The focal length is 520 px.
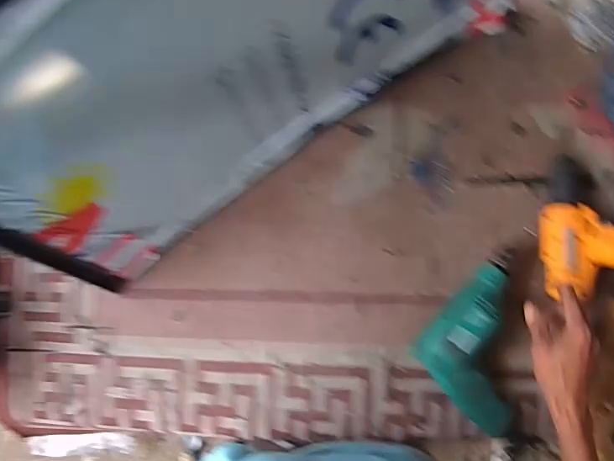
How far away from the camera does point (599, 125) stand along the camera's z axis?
2.115ft

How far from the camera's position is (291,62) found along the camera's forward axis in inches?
21.23

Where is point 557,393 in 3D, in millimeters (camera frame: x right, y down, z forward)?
(247, 151, 443)

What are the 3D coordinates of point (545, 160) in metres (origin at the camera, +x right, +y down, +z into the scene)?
(0.319, -0.105, 0.643)

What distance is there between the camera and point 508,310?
1.888 feet

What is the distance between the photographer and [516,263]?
582 mm

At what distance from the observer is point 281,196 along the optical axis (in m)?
0.674

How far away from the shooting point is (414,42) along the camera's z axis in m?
0.622

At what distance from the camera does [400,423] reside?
588mm

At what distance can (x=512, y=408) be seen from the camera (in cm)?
57.5

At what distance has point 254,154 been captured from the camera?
2.096ft
